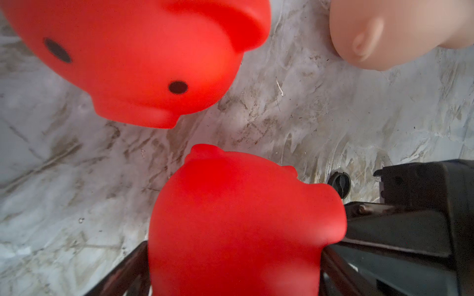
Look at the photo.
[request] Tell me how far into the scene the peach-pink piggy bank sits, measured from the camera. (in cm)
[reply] roughly 13.2 centimeters
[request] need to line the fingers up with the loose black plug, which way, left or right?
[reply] right
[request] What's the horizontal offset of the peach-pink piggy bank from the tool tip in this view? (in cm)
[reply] 11.9 centimeters to the right
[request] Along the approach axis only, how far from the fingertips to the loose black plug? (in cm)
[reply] roughly 11.3 centimeters
